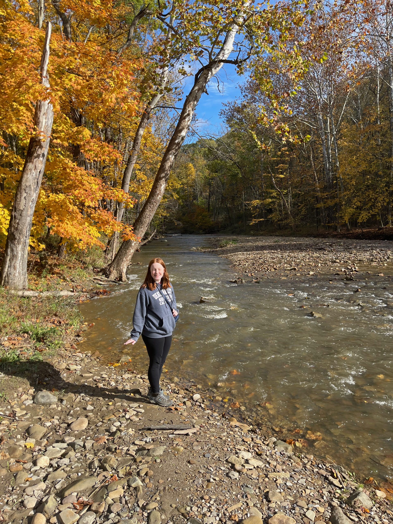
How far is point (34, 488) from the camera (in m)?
2.650
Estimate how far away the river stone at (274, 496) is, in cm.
259.0
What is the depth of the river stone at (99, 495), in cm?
255.3
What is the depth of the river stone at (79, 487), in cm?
266.4
